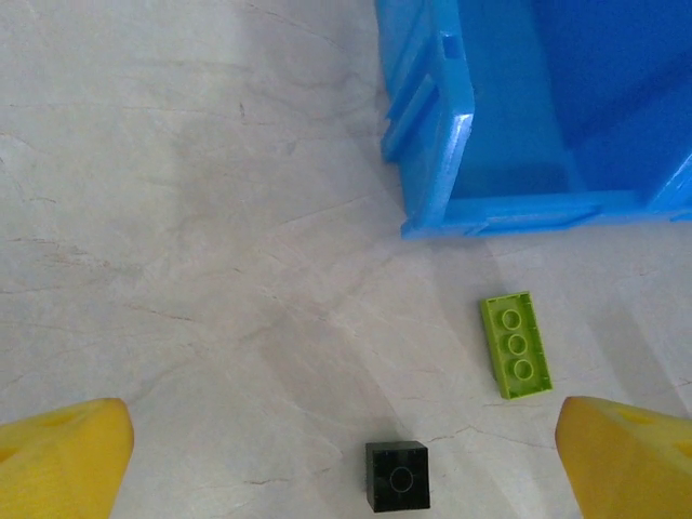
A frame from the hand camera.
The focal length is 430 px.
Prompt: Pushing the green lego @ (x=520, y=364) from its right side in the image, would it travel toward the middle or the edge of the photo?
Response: the middle

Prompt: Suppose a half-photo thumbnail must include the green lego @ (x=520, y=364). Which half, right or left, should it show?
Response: right

